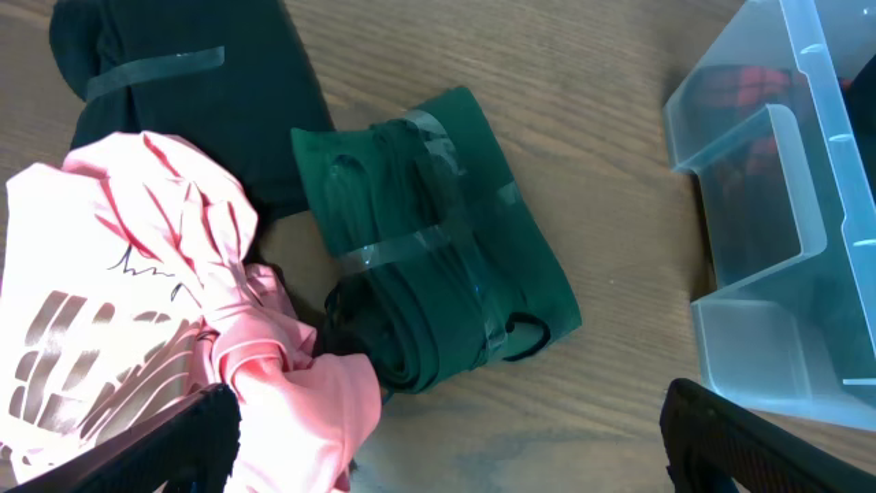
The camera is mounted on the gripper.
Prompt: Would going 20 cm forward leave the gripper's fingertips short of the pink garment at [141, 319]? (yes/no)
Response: No

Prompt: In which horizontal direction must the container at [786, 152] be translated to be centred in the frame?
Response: Left

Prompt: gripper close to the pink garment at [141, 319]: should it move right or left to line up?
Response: Left

